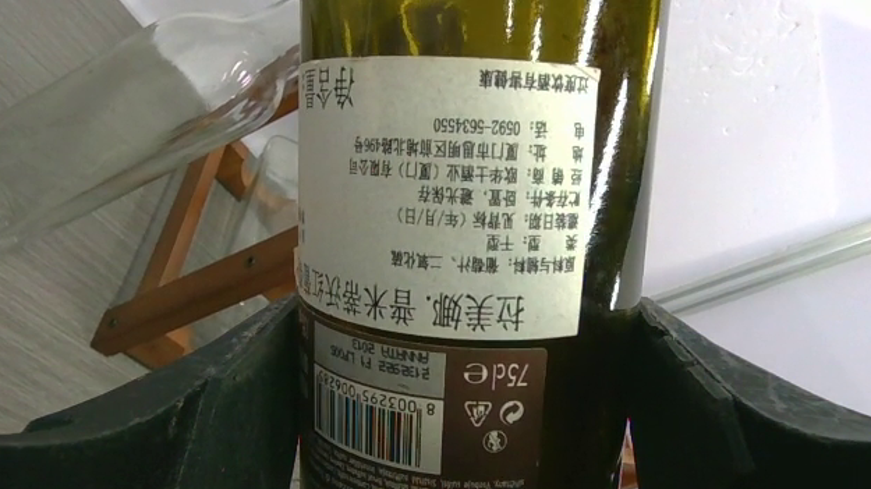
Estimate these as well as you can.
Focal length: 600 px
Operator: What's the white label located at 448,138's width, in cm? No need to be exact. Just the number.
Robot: 5
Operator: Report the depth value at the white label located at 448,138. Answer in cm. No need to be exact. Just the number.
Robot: 10
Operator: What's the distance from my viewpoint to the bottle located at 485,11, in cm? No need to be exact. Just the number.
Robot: 9
